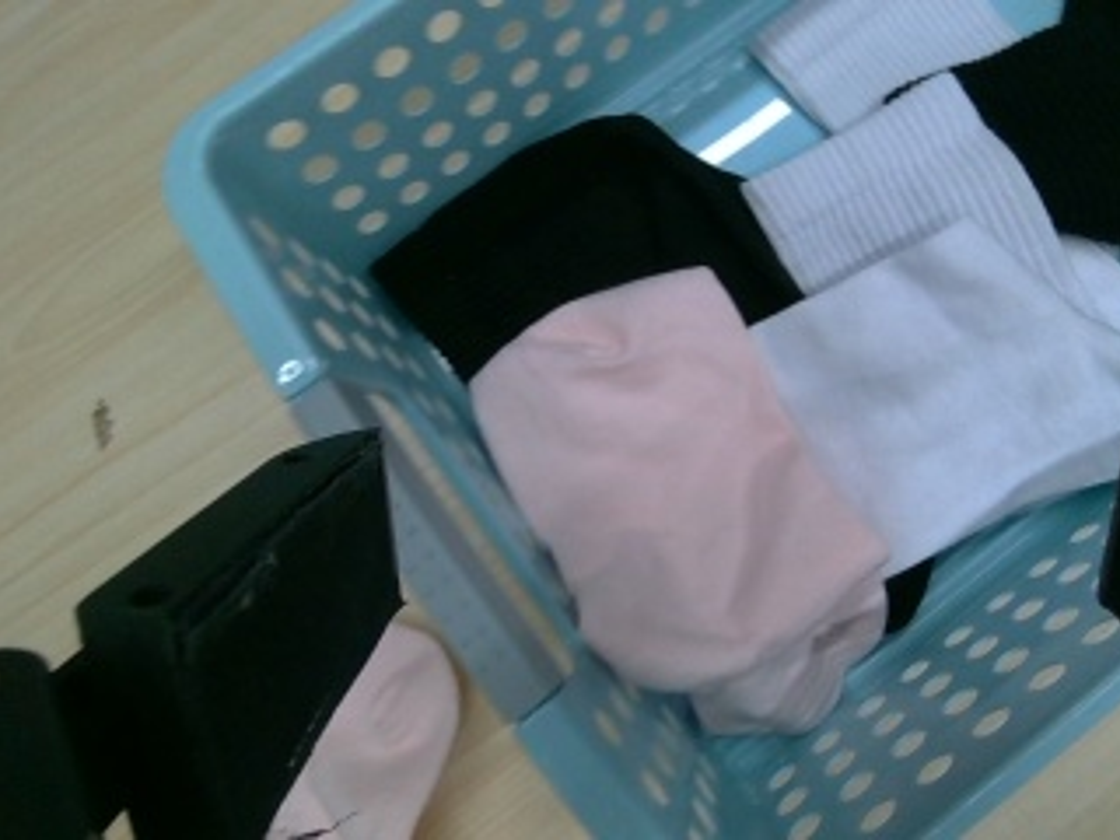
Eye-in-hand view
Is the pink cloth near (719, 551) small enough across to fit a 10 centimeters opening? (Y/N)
Y
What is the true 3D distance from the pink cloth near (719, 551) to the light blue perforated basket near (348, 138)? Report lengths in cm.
14 centimeters
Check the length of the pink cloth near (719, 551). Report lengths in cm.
13 centimeters
